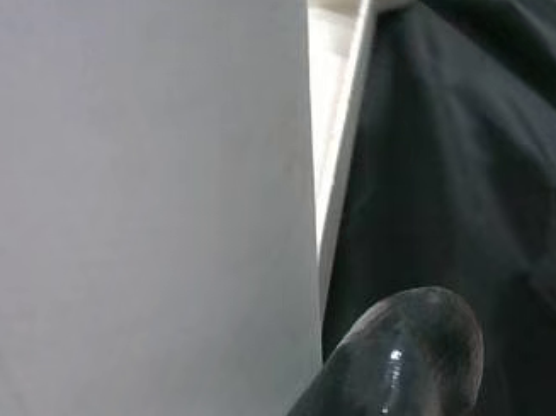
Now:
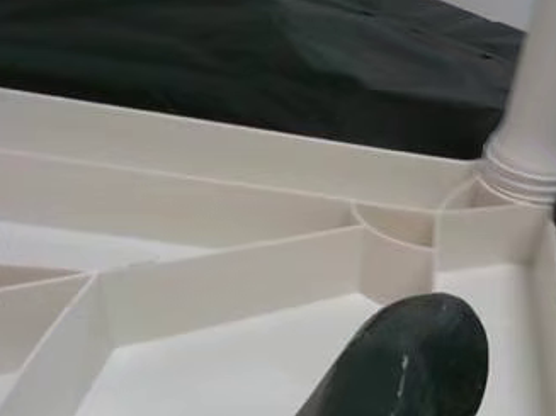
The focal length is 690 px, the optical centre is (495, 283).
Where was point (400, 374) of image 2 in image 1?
on the gripper
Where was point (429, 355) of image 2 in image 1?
on the gripper
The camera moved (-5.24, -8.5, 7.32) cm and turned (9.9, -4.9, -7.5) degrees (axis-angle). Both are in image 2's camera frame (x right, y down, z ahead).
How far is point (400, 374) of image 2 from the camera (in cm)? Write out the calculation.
Match in image 1: it moves with the camera, so can't triangulate
Estimated depth ≈ 7.3 cm
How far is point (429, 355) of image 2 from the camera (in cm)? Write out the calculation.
Match in image 1: it moves with the camera, so can't triangulate
Estimated depth ≈ 8.1 cm
